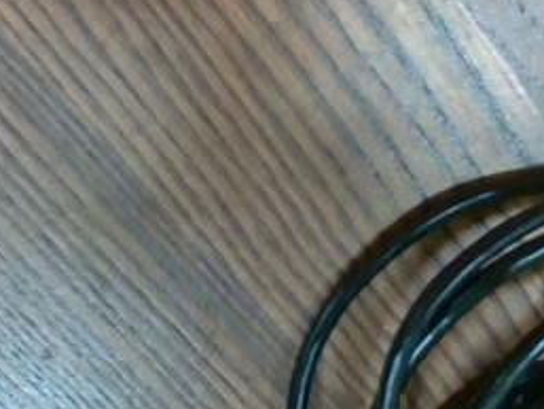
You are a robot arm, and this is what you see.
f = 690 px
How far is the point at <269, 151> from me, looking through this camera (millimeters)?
Maybe 147 millimeters.
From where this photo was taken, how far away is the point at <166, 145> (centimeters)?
About 14.6 centimeters.
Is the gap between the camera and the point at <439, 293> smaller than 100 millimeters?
No
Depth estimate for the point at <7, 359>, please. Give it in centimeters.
15.5 centimeters from the camera.
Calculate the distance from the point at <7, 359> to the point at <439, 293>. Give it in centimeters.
roughly 9.9 centimeters
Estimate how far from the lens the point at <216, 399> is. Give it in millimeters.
About 158 millimeters.
